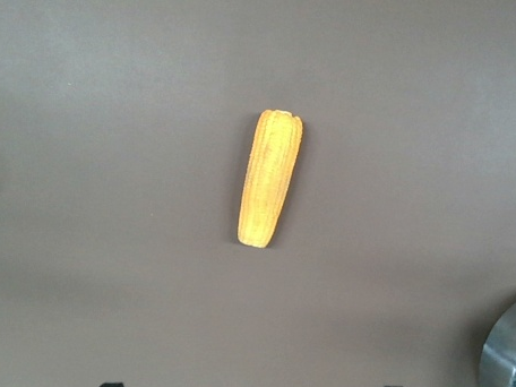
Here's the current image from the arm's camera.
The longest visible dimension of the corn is 15 cm.
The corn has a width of 5 cm.
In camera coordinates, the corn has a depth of 47 cm.
